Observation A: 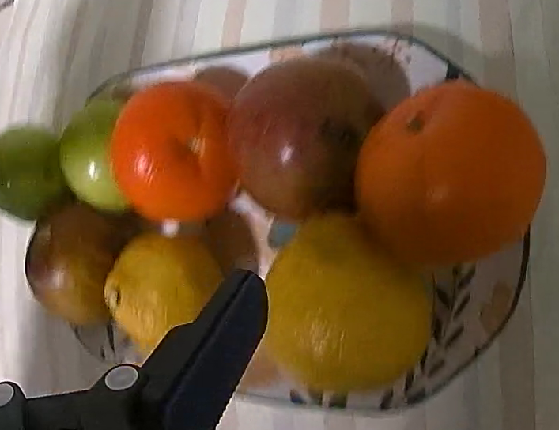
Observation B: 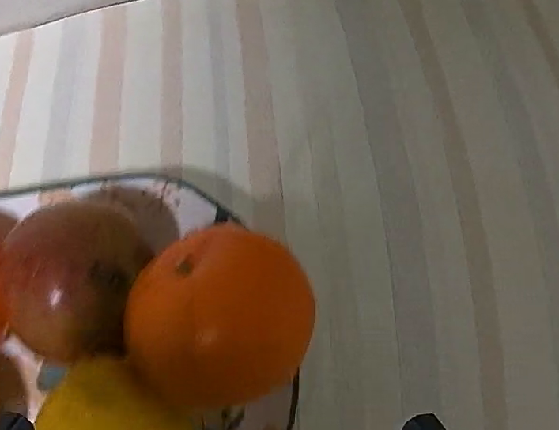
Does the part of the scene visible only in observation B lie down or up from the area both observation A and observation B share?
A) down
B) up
B) up
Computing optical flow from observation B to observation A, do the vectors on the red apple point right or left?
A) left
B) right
B) right
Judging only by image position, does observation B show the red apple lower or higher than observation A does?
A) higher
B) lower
B) lower
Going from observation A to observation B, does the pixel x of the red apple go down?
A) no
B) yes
B) yes
